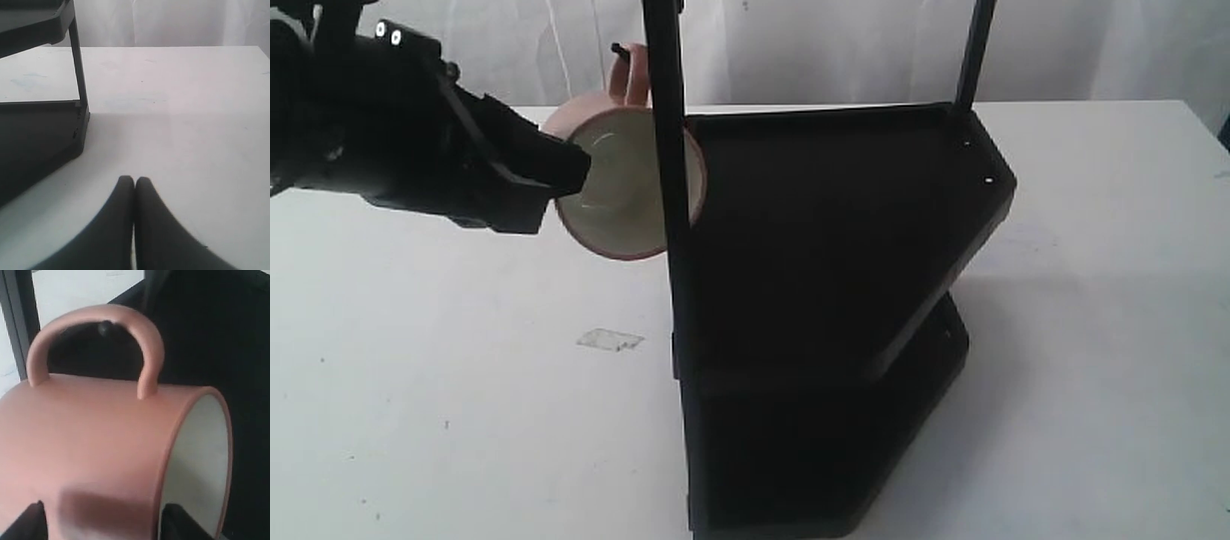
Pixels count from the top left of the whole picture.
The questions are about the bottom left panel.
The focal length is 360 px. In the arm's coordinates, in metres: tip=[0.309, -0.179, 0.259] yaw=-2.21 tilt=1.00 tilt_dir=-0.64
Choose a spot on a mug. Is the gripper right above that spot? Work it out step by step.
Mug: at (85, 440)
Where the gripper would land: (105, 529)
Offset right in the picture ≈ -0.008 m
Offset up in the picture ≈ 0.030 m
Picture right, in the arm's axes = (cos(yaw), sin(yaw)) = (cos(-2.21), sin(-2.21)) = (-0.597, -0.803)
Picture up, in the arm's axes = (-sin(yaw), cos(yaw)) = (0.803, -0.597)
Move = offset right × picture right + offset up × picture up = -0.008 × (-0.597, -0.803) + 0.030 × (0.803, -0.597) = (0.029, -0.011) m
Goal = tip + move = (0.309, -0.179) + (0.029, -0.011) = (0.338, -0.190) m
Length of the move = √(0.029² + (-0.011)²) = 0.031 m
Lined up (within 0.02 m)? 0.031 ≥ 0.02, so no
